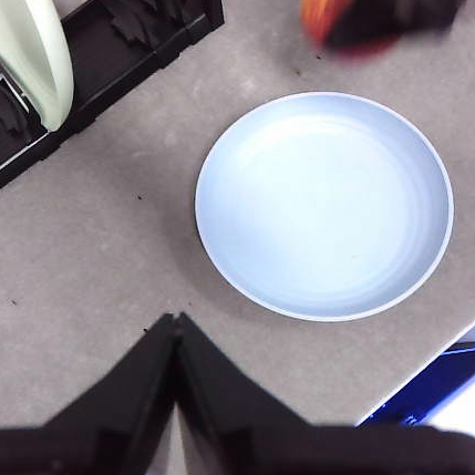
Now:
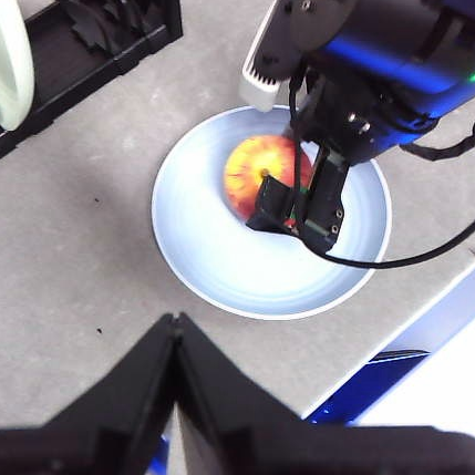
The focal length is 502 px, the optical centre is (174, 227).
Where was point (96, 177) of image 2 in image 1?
[139, 175]
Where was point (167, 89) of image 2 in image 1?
[209, 80]
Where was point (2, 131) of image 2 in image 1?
[46, 131]
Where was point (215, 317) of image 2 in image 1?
[263, 317]
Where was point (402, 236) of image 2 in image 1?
[465, 229]
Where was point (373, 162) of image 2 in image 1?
[432, 149]
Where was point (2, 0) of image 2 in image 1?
[38, 2]
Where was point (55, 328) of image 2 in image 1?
[102, 328]
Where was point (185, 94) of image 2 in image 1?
[228, 85]
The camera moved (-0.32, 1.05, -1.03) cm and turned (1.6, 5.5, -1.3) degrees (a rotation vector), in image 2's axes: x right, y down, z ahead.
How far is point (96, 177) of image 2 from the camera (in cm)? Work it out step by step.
Same point in image 1: (139, 175)
Lens distortion: small
With the camera's turn undone = (139, 175) rotated by (-1.6, -5.5, 1.3) degrees = (91, 187)
Shift in y = 187 - 177 = 10 px
Pixels from centre = 187 - 227 = -40 px
Depth = (focal length * move down - pixels from centre * move ahead) / shift = (502 * 1.05 - (-40) * (-1.03)) / 10 = (527.1 - 41.2) / 10 = 485.9 / 10 = 48.6 cm
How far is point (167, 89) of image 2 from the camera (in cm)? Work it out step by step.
Same point in image 1: (209, 80)
Lens distortion: small
With the camera's turn undone = (209, 80) rotated by (-1.6, -5.5, 1.3) degrees = (164, 96)
Shift in y = 96 - 89 = 7 px, too small to triangulate
Estimated depth: about 51.3 cm
